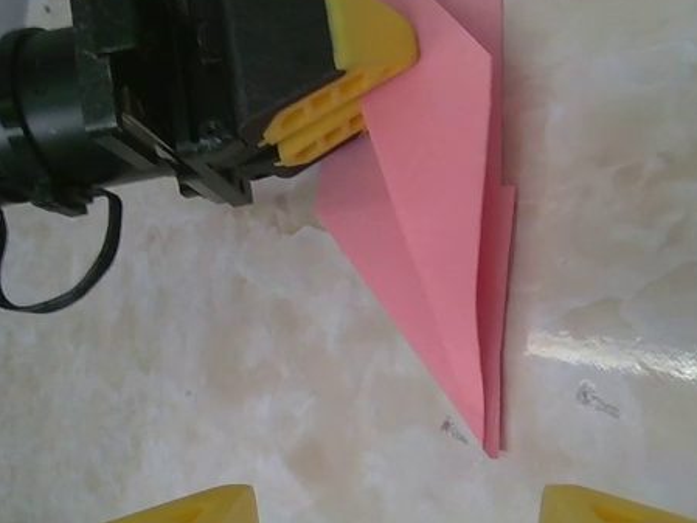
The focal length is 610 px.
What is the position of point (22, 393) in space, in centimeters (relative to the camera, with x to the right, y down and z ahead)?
(-26.8, 10.9, 51.9)

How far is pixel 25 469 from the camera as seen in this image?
0.493m

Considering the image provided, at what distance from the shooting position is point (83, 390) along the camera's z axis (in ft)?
1.427

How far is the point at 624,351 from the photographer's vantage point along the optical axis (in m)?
0.170

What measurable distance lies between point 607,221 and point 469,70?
64 millimetres

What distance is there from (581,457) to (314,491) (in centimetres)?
12.1

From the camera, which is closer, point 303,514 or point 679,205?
point 679,205

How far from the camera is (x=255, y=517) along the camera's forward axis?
3.66 inches

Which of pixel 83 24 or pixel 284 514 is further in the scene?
pixel 284 514

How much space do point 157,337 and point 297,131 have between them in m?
0.209

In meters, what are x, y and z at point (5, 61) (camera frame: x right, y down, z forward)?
(-0.103, -0.060, 0.193)

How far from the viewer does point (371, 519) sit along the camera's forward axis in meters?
0.229

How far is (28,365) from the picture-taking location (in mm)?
519

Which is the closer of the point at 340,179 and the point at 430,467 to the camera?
the point at 430,467

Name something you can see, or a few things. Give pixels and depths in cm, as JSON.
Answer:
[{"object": "paper", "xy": [435, 200], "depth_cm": 19.7}]

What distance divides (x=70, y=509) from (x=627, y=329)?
399mm

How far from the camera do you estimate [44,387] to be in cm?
48.8

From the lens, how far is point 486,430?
0.644ft
